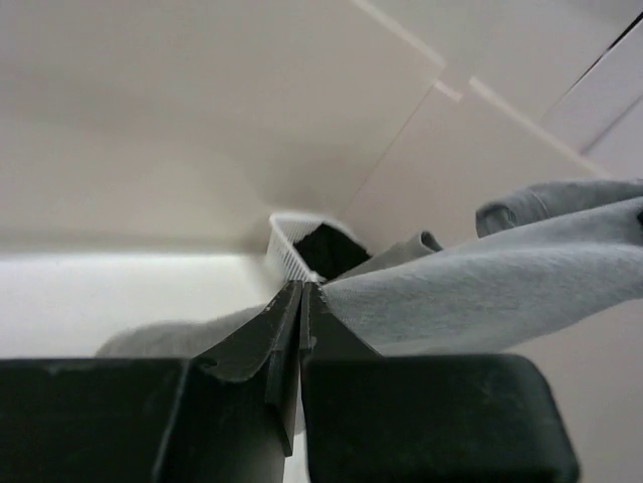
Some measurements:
<question>If I'm looking through this camera, how far away is pixel (554, 224)?</question>
<answer>18.6 centimeters.</answer>
<question>Between pixel (303, 318) and pixel (483, 199), which is further from where the shot was taken?</question>
<answer>Pixel (483, 199).</answer>
<question>What is the Euclidean distance between pixel (216, 69) and pixel (554, 224)?</question>
<answer>51.3 centimeters.</answer>
<question>Measure pixel (483, 199) to pixel (303, 318), straight line.</question>
<answer>76.8 centimeters.</answer>
<question>Is it the case that pixel (210, 236) lies farther from the camera than pixel (216, 69)? Reply YES or NO.</question>
<answer>YES.</answer>
<question>Say which is nearer to the lens: pixel (208, 59) or pixel (598, 212).</question>
<answer>Pixel (598, 212).</answer>
